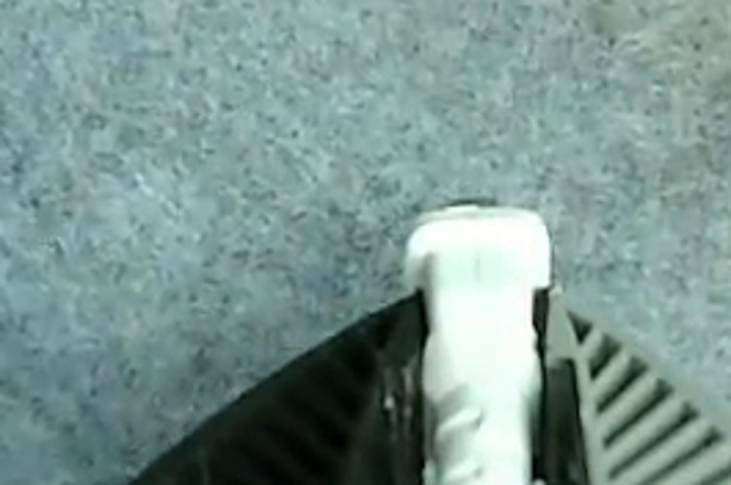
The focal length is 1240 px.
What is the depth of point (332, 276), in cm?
15.6
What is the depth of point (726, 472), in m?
0.101
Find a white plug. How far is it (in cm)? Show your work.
Pixel: (475, 285)
Edges: (423, 395), (539, 395)
Size in pixels = 539 - 423 = 116 px
Actual size ~ 1.1 cm
Depth = focal length * actual size / size in pixels = 1240 * 1.1 / 116 = 11.8 cm
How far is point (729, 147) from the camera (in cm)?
15.7
